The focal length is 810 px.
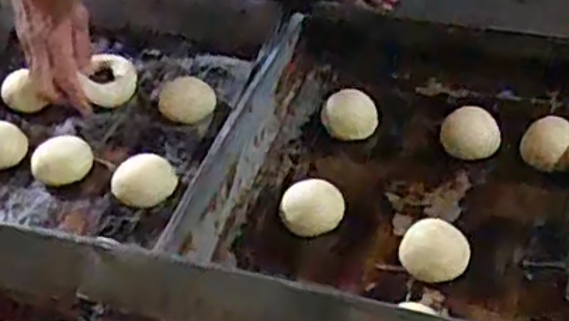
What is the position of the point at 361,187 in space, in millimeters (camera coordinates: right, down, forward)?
(74, 26, 773)

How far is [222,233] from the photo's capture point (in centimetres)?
74.4

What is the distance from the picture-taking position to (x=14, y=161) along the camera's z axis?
876 mm

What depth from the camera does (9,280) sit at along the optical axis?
26.38 inches

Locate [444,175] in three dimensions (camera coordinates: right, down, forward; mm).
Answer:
(155, 14, 780)

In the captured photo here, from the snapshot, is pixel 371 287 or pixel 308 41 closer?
pixel 371 287

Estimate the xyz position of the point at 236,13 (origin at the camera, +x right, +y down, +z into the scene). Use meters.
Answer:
(-0.054, -0.167, 0.924)

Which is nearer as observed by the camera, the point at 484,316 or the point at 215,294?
the point at 215,294

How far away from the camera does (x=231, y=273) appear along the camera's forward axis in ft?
1.817

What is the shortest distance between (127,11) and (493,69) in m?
0.433

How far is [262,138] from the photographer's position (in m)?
0.829

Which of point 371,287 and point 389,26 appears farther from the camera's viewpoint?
point 389,26

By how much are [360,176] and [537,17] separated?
1.377 feet

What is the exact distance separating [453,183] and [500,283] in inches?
5.09

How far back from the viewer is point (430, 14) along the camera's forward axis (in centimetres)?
110.8

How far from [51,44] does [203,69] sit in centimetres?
17.5

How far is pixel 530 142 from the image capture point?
0.785 meters

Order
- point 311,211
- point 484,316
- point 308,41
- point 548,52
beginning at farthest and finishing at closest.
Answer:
point 308,41
point 548,52
point 311,211
point 484,316

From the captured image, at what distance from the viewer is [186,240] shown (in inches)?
28.49

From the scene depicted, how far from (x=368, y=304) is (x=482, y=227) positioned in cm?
23.1

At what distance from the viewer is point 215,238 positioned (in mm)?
738

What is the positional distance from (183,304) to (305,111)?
33.4cm

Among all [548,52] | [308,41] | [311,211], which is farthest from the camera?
[308,41]
